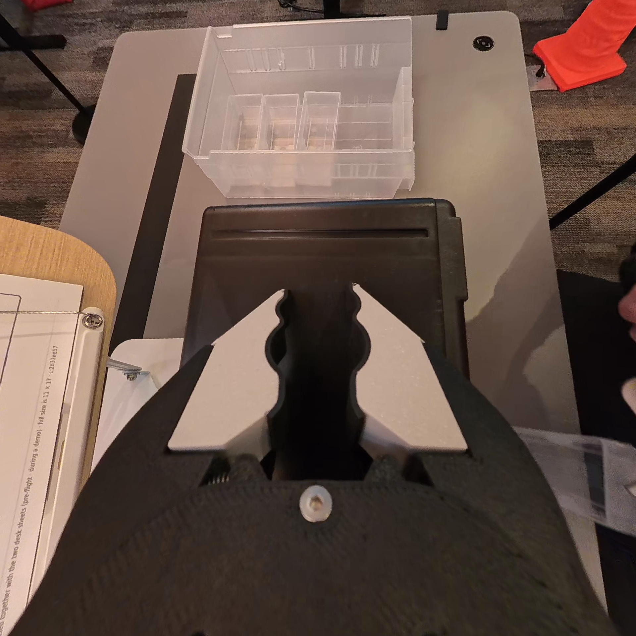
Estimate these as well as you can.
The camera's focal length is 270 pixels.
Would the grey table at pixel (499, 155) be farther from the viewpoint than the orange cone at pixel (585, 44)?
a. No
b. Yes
a

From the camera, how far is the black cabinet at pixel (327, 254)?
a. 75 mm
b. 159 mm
b

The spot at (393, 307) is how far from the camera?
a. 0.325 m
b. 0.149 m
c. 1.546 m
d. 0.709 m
b

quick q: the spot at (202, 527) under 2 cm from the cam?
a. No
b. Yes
a

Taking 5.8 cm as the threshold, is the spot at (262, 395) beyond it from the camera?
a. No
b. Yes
b

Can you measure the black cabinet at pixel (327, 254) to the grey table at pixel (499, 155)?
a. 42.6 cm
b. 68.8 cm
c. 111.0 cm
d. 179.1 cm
a

